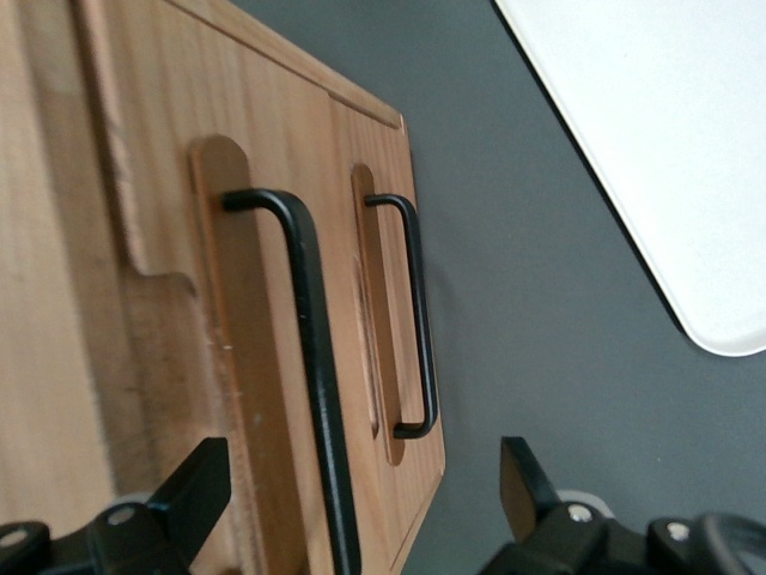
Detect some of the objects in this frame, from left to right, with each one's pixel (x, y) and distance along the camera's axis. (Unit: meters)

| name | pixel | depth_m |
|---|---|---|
| wooden cabinet | [141, 321] | 0.142 |
| white tray | [664, 101] | 0.346 |

